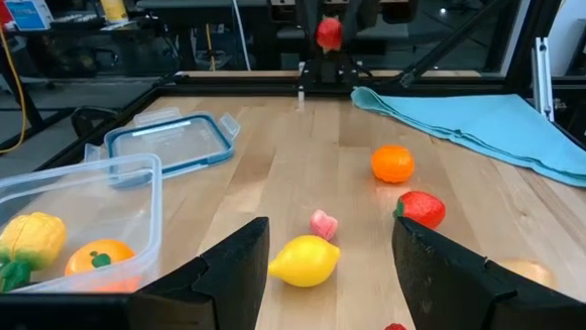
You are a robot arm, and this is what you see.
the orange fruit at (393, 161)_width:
5 centimetres.
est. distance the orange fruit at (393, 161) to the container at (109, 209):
35 centimetres.
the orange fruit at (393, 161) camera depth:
40 centimetres.
